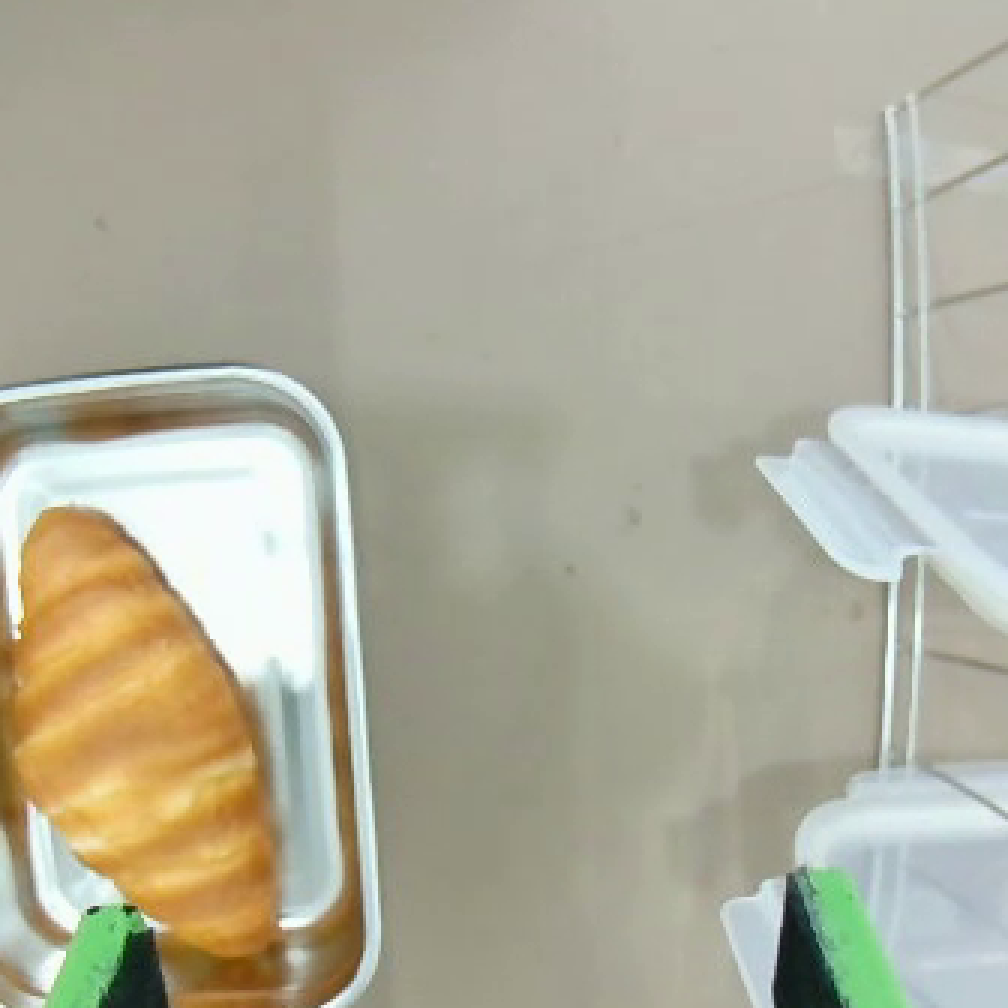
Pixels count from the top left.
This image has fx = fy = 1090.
Can you tell whether the bread near (139,760) is broader than 100 millimeters?
A. No
B. Yes
Answer: A. No
